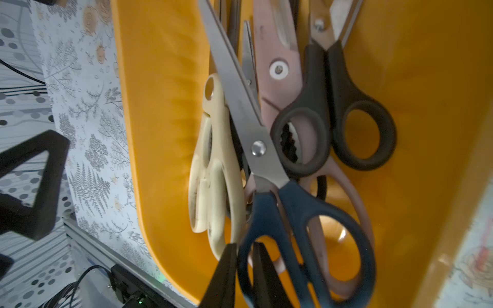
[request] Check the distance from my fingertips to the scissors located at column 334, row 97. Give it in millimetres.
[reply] 89
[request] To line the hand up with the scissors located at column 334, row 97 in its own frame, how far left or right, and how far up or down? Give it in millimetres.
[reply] 45 right, then 73 up
